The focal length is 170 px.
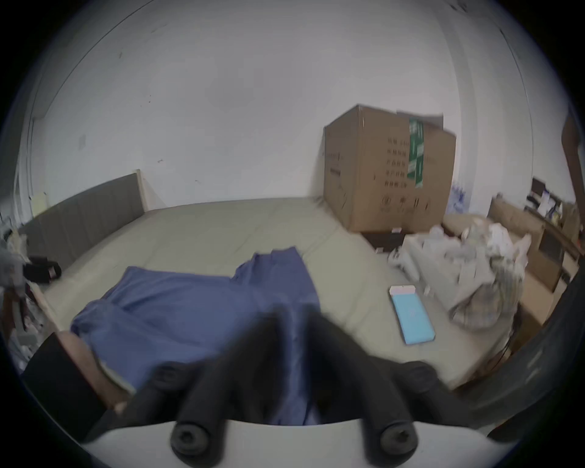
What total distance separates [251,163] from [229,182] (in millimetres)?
164

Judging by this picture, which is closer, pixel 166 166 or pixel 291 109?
pixel 291 109

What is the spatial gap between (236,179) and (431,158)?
2.991 ft

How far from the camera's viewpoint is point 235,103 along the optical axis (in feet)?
2.252

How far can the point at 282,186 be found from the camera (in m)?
0.917

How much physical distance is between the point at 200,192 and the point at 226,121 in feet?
1.407

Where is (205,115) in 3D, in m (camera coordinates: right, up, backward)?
(-0.461, 0.629, -0.702)

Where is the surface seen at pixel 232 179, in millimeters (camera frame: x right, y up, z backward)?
(-330, 301, -881)

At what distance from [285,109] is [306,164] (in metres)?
0.312

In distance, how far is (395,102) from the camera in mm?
675

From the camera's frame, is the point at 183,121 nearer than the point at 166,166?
Yes

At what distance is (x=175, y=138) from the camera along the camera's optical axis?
74.1 centimetres

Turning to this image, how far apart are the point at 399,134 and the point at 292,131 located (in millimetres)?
536

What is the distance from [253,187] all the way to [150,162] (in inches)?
28.07

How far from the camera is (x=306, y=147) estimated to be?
2.684 ft

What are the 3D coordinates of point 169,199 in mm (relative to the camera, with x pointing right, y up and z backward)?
(-783, 219, -908)

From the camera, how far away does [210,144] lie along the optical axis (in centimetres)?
78.2

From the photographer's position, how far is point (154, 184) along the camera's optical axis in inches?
33.55

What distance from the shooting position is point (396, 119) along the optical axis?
0.388m

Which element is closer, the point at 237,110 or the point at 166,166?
the point at 237,110

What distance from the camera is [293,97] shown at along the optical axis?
68.8cm
